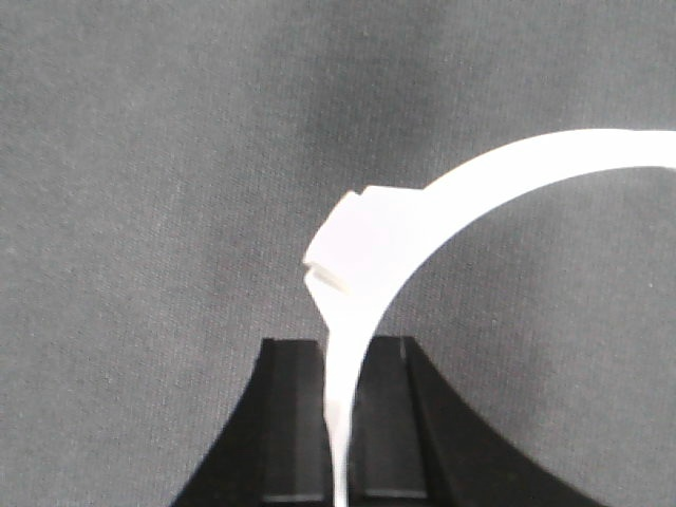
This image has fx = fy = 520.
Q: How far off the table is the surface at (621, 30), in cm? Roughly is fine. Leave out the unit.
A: 0
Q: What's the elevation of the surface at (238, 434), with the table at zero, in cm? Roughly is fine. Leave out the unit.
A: 15
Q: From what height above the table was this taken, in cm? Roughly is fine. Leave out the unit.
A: 24
